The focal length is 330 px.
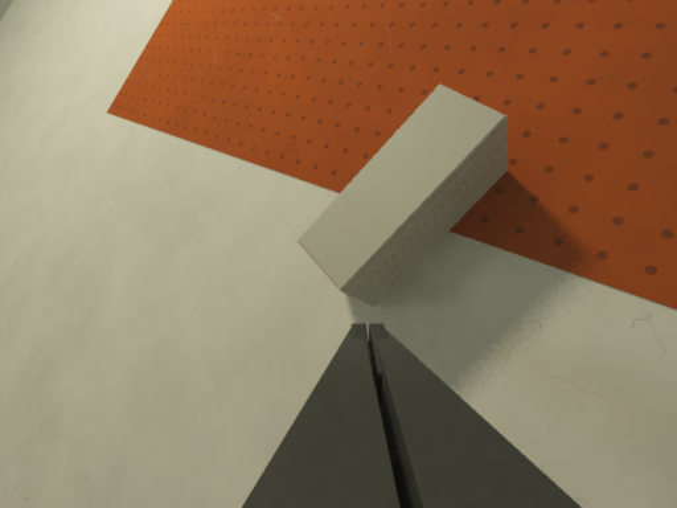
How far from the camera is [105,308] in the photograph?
0.274 metres

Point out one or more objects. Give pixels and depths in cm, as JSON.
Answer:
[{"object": "block", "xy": [409, 195], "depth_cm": 13.5}]

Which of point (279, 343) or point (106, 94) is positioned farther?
point (106, 94)

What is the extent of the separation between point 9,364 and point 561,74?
48.5cm

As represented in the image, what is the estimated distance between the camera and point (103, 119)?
0.381 metres

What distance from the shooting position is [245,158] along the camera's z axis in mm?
251

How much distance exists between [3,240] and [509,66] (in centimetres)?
55.6

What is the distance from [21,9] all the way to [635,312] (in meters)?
1.150

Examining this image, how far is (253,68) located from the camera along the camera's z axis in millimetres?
280

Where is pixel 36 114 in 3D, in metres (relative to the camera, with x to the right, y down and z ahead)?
(-0.442, -0.204, 0.488)

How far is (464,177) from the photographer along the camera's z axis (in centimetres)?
13.8

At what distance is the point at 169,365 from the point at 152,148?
0.206 m

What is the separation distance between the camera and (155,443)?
20.9 centimetres

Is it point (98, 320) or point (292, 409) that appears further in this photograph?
point (98, 320)

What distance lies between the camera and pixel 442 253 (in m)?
0.164

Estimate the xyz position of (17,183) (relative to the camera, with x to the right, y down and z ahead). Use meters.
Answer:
(-0.423, -0.093, 0.441)

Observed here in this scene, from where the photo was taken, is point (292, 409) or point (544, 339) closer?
point (544, 339)

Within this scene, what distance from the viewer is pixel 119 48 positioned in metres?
0.422
